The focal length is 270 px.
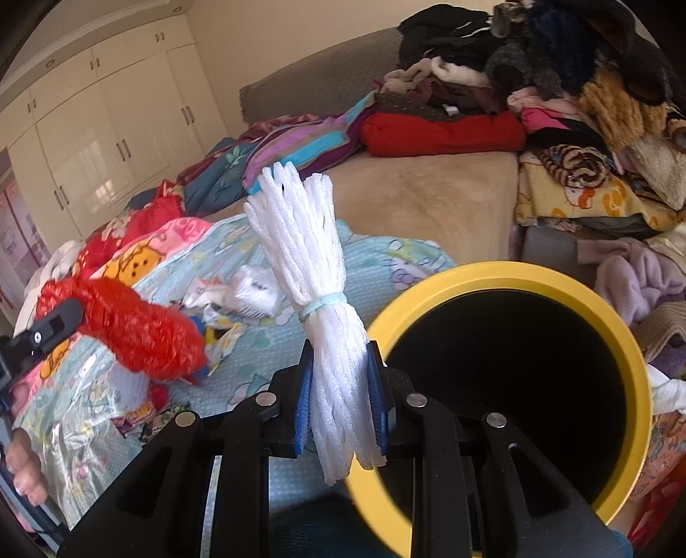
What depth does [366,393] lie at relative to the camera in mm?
97

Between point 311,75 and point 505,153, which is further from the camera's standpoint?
point 311,75

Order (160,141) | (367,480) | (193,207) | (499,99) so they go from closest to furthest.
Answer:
1. (367,480)
2. (499,99)
3. (193,207)
4. (160,141)

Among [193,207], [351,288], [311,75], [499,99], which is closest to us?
[351,288]

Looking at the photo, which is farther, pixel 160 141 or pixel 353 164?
pixel 160 141

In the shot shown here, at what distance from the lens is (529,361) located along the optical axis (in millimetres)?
236

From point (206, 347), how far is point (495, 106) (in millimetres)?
957

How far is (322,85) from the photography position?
4.534 feet

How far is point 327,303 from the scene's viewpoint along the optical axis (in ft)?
0.378

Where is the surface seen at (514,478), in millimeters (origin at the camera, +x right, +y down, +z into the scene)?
(42, 48, 41)

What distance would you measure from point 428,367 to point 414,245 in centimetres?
16.7

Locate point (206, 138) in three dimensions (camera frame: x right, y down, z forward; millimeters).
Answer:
(-1552, -1614, 2432)

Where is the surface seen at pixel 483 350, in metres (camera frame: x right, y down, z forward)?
(0.153, 0.077, 0.254)

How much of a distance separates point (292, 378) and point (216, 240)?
571mm

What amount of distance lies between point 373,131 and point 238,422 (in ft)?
2.730

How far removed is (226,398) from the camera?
23.2cm

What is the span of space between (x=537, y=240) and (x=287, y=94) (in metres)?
1.835

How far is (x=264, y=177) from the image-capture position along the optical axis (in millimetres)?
116

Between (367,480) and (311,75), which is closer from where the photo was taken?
(367,480)

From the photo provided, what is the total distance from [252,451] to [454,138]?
0.803 metres

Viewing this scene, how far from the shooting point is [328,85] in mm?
1358

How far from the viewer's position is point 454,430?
0.204 feet

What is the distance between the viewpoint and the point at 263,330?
11.91 inches
